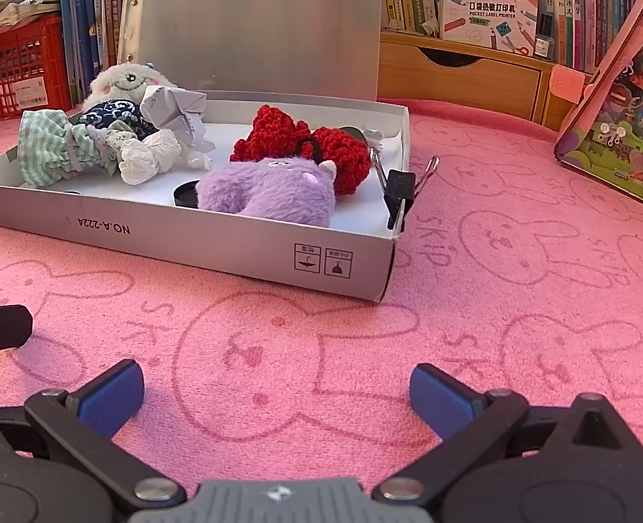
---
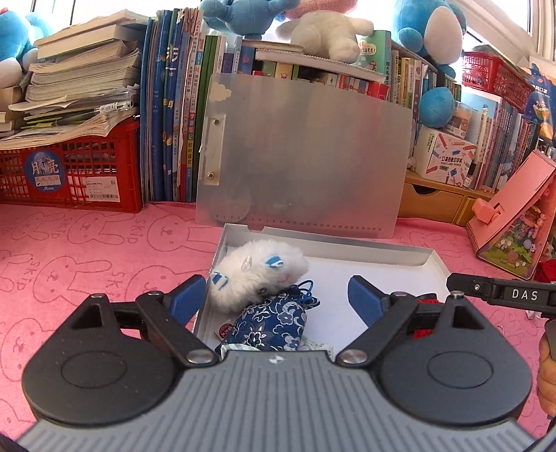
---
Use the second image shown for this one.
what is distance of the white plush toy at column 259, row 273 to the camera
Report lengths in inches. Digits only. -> 8.0
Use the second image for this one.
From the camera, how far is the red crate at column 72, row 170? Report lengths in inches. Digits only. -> 12.2
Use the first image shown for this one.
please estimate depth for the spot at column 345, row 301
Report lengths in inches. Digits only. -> 7.8
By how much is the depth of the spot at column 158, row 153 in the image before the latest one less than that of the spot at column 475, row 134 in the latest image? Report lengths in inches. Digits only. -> 4.9
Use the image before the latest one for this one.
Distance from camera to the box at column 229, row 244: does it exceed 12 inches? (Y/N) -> N
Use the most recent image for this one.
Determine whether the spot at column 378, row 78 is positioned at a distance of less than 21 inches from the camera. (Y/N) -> Y
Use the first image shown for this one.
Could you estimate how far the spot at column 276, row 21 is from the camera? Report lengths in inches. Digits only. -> 16.4
